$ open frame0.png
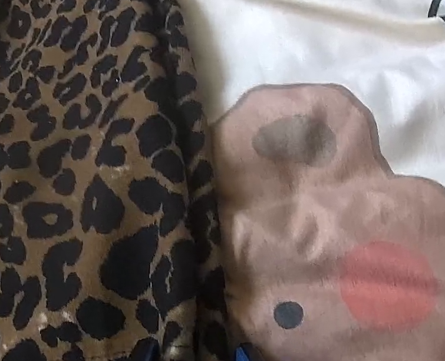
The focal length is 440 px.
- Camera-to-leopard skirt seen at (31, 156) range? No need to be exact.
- Approximately 21 cm.
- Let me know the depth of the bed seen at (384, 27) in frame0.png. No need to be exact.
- Approximately 19 cm.
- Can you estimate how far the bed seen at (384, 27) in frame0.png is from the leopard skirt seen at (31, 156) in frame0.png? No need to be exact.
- Approximately 18 cm.
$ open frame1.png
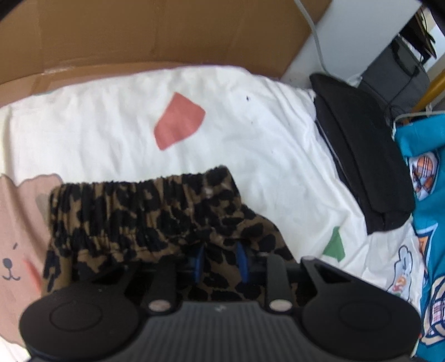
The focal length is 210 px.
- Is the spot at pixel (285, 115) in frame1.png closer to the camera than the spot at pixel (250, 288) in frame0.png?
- No.
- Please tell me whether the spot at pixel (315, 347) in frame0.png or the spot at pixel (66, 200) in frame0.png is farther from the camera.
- The spot at pixel (66, 200) in frame0.png.
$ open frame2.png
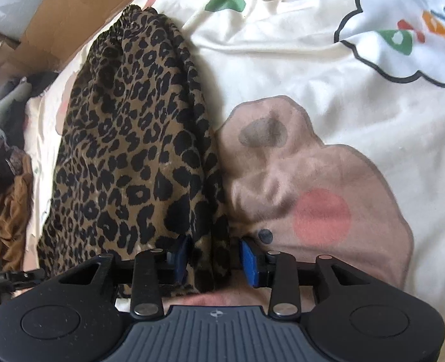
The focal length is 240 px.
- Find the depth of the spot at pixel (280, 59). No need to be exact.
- Approximately 17 cm.
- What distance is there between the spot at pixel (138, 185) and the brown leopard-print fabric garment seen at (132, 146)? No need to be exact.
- Approximately 5 cm.
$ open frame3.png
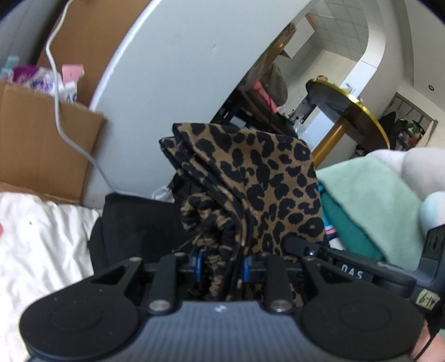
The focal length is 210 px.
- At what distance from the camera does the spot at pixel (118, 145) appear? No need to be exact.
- Approximately 38 cm.
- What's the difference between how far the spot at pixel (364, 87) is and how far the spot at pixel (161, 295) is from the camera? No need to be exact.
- Approximately 141 cm.
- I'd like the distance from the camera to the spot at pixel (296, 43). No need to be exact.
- Approximately 218 cm.
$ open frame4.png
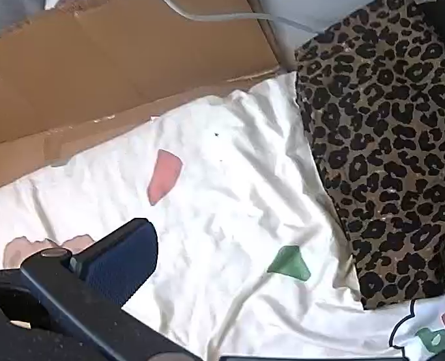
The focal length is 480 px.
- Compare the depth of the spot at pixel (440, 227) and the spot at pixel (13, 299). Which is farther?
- The spot at pixel (440, 227).
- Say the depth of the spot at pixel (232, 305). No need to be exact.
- Approximately 57 cm.
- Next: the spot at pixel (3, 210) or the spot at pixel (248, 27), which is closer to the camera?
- The spot at pixel (248, 27).
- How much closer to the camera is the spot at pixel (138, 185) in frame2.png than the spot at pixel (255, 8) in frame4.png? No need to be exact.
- 40 cm.
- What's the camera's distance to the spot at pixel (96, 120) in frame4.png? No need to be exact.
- Approximately 80 cm.
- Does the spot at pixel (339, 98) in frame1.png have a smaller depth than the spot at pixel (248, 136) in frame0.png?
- No.
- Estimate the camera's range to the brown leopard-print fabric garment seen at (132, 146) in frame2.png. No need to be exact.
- Approximately 22 cm.
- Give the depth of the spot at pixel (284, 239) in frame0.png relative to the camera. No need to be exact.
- Approximately 16 cm.
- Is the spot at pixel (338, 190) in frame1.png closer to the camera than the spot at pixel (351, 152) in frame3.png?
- Yes.
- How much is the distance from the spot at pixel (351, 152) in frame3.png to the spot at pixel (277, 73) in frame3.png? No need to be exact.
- Approximately 194 cm.
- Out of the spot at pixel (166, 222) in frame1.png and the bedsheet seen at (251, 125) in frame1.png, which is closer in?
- The spot at pixel (166, 222) in frame1.png.
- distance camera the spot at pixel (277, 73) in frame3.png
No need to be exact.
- Approximately 88 cm.
